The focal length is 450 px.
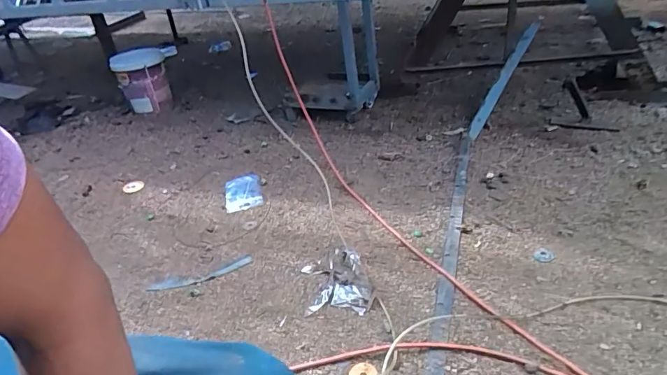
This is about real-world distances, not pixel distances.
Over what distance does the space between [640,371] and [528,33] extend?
1.79 meters

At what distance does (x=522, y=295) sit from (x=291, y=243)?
729 mm

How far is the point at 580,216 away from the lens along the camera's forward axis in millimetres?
1482

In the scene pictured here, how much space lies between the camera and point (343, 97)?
88.11 inches

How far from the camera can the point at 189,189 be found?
1.92m

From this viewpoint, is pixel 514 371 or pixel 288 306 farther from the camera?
pixel 288 306

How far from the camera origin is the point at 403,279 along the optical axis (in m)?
1.32

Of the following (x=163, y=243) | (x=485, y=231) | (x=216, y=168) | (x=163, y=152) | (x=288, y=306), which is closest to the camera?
(x=288, y=306)

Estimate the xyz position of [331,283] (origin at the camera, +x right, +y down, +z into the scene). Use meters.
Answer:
(-0.005, 0.280, 1.321)

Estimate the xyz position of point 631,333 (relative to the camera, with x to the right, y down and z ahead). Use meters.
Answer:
(0.725, 0.354, 1.101)

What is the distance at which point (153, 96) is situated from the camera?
2597 millimetres

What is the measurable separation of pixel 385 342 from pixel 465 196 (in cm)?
69.3

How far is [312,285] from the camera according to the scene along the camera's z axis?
1.34 meters

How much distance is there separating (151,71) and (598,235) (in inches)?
91.90

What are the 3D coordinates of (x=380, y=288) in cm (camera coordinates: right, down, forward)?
(13.5, 29.0, 130.0)

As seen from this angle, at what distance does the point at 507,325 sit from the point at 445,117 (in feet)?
4.24

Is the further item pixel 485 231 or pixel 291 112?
pixel 291 112

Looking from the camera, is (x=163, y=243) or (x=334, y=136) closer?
(x=163, y=243)

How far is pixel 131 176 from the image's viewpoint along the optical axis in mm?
2086

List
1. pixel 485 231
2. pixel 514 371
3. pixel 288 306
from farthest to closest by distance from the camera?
pixel 485 231 → pixel 288 306 → pixel 514 371

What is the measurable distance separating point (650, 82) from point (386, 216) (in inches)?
62.07

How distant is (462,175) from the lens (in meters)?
1.73

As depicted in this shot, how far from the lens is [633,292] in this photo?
1.21 m
